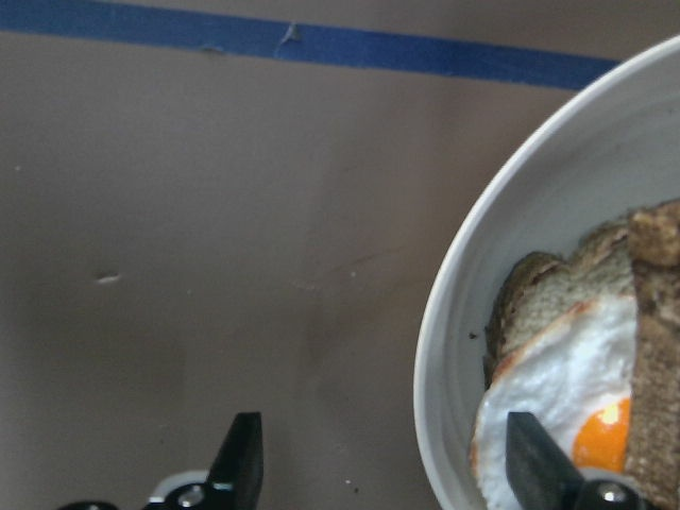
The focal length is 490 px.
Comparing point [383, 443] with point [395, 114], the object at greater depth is point [383, 443].
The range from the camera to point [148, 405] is 16.5 centimetres.
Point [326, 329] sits 16.3 centimetres from the camera.
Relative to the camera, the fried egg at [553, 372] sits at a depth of 14.6 centimetres.
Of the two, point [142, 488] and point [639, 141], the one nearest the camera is point [639, 141].
